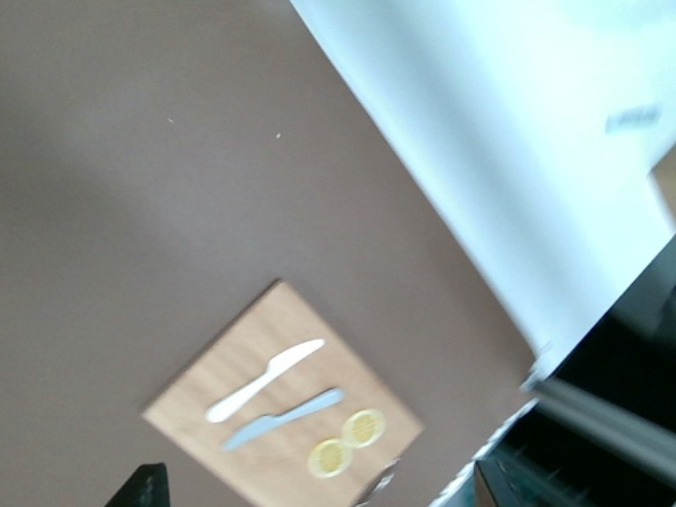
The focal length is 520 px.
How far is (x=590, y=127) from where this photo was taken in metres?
0.828

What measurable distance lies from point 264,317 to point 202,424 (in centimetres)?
15.6

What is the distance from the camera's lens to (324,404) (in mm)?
706

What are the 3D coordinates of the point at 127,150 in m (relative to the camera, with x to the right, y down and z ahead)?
(-0.236, -0.115, 0.596)

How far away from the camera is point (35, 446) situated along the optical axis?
596 mm

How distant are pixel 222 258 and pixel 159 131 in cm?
16.4

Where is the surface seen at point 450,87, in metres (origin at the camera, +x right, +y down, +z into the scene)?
(0.157, -0.231, 0.729)

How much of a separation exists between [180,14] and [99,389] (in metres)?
0.444

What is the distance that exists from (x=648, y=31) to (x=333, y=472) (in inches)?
33.83

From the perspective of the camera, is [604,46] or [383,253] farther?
[604,46]

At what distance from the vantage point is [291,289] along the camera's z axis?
671 mm

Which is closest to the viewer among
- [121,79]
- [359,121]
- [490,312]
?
[121,79]

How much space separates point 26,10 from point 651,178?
3.081ft

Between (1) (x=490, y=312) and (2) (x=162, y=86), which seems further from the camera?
(1) (x=490, y=312)

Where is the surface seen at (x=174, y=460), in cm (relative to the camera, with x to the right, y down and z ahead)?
(-21.0, 26.7, 65.6)

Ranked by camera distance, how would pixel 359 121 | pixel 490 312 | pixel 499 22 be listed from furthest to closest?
1. pixel 490 312
2. pixel 499 22
3. pixel 359 121

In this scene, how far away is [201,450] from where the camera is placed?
0.653m

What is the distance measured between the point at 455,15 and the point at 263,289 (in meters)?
0.455

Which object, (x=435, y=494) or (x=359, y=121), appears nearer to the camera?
(x=359, y=121)

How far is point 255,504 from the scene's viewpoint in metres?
0.703

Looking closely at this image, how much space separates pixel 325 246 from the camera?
0.696 meters

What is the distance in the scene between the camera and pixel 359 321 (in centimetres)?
72.7

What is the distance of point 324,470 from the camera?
2.362ft
